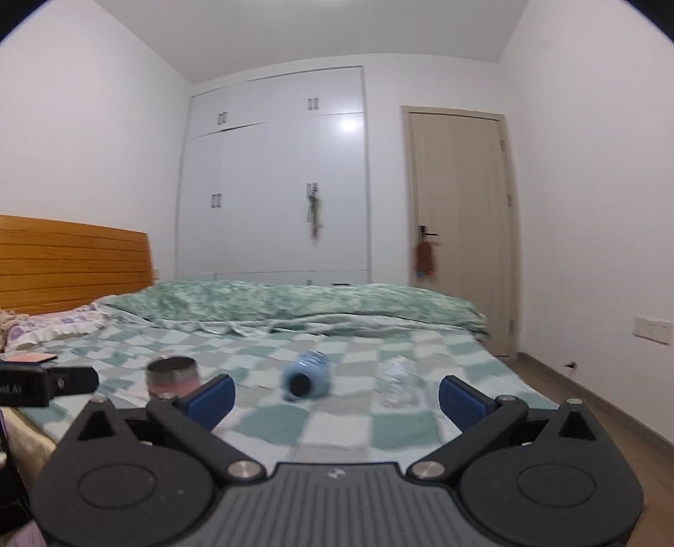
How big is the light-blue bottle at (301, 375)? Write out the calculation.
Actual size ≈ 9.2 cm
Edge pixels: (281, 378), (330, 371)
Size in pixels = √((330 − 281)² + (378 − 371)²) = 49 px
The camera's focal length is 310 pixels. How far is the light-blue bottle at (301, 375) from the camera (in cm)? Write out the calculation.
Distance = focal length × actual size ÷ size in pixels = 310 × 9.2 ÷ 49 = 58.2 cm
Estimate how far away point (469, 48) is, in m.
1.914
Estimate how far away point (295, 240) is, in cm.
239.8
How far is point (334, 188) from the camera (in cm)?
233.1
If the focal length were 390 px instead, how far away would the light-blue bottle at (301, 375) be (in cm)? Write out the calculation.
Distance = focal length × actual size ÷ size in pixels = 390 × 9.2 ÷ 49 = 73.2 cm
